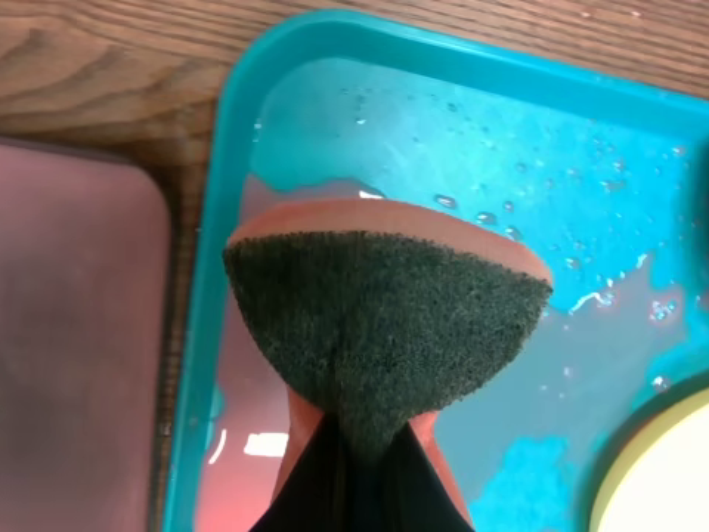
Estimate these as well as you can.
Question: Check which of the spot at <173, 21> and the sponge at <384, 318> is farther from the camera.
Answer: spot at <173, 21>

Question: The spot at <194, 407> to the sponge at <384, 318>, how far in mm?
Answer: 177

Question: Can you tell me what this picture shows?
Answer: A gripper pinches a sponge with a dark scouring side and an orange-pink side over a wet blue tray on a wooden surface.

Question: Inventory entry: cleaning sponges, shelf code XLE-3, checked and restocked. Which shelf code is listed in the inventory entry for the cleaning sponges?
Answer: The shelf code is XLE-3.

Question: How far into the scene is the point at <22, 281>, counting from the camera in mm?
Answer: 215

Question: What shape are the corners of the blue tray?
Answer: The tray corner in view is rounded.

Question: How far is the spot at <347, 269> from me, looking through this camera in mm?
Answer: 83

